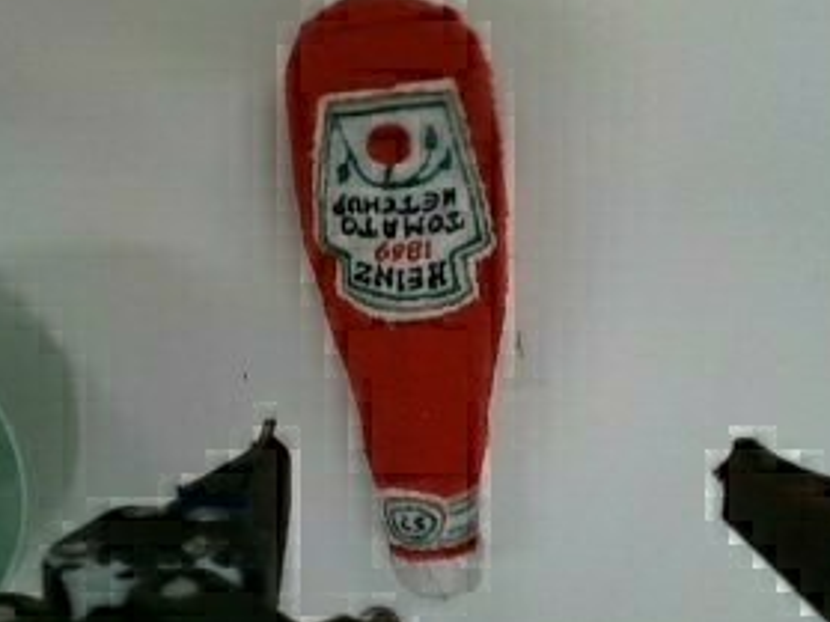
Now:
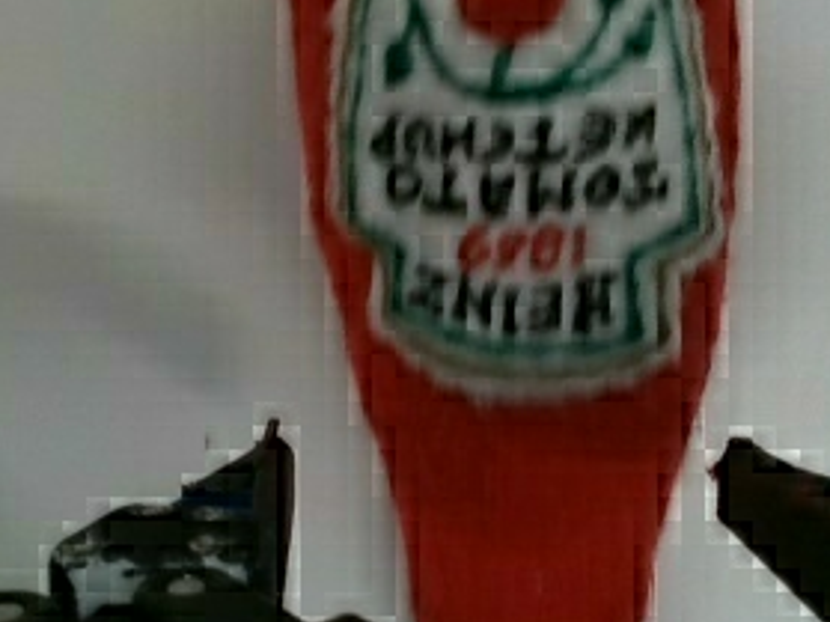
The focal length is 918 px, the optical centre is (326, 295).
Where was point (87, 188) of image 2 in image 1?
[216, 226]
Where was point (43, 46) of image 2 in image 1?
[188, 151]
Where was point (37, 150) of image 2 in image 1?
[188, 207]
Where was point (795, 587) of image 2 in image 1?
on the gripper
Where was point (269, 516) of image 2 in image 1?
on the gripper
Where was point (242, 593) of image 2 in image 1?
on the gripper
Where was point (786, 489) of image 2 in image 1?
on the gripper
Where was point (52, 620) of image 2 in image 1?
on the gripper
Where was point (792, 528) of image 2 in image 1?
on the gripper
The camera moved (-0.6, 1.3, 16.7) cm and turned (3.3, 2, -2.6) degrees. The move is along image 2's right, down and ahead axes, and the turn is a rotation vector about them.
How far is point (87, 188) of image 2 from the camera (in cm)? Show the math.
Match in image 1: (216, 226)
Lens distortion: small
Corrected for the turn = (216, 226) rotated by (-3.3, -2, 2.6) degrees = (186, 273)
Disparity in x = 186 - 87 = 99 px
Pixels from centre = 186 - 326 = -140 px
Depth = (focal length × move right - pixels from centre × move ahead) / disparity = (918 × (-0.6) - (-140) × 16.7) / 99 = (-550.8 - (-2338)) / 99 = 1787.2 / 99 = 18.1 cm
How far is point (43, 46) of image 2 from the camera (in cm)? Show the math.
Match in image 1: (188, 151)
Lens distortion: small
Corrected for the turn = (188, 151) rotated by (-3.3, -2, 2.6) degrees = (162, 197)
Disparity in y = 197 - 46 = 151 px
Pixels from centre = 197 - 295 = -98 px
Depth = (focal length × move down - pixels from centre × move ahead) / disparity = (918 × 1.3 - (-98) × 16.7) / 151 = (1193.4 - (-1636.6)) / 151 = 2830 / 151 = 18.7 cm
